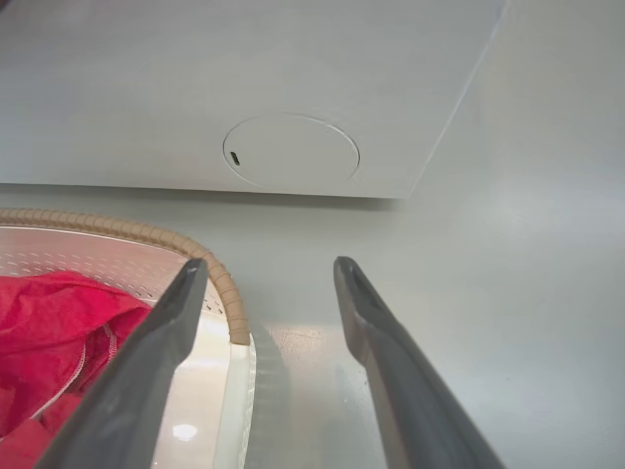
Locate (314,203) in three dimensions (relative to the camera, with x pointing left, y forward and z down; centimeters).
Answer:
(-0.1, 33.7, -3.2)

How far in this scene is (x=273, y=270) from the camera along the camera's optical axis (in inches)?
11.93

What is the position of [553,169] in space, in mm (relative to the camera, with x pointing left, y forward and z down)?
(-234, 339, -63)

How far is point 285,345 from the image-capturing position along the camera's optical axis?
0.889 ft

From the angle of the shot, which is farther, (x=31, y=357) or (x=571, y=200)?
(x=571, y=200)

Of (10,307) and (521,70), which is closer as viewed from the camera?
(10,307)

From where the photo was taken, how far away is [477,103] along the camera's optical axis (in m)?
0.380

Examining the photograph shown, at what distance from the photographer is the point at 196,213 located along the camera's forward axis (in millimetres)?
337

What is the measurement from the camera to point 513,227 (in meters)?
0.314

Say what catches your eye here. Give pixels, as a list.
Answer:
- round cover [291,154]

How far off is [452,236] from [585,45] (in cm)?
30.6

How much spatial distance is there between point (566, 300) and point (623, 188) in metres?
0.134

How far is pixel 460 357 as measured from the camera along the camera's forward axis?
26.6 cm

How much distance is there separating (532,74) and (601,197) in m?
0.164

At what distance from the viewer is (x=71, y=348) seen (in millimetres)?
212

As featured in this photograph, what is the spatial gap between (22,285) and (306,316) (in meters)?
0.221

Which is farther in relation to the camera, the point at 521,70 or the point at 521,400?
the point at 521,70

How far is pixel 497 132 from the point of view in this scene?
36.2 centimetres
